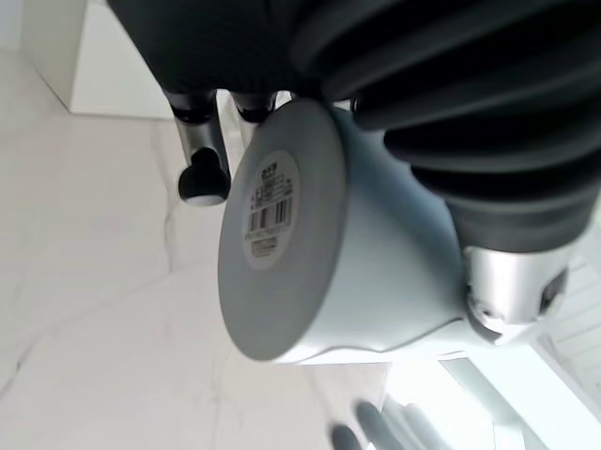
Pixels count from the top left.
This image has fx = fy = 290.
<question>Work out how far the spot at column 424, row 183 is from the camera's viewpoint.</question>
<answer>0.066 m</answer>
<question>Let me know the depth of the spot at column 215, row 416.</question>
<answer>0.671 m</answer>
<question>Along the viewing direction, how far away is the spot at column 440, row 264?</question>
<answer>0.081 m</answer>
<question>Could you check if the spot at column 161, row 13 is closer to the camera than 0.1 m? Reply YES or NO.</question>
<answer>YES</answer>
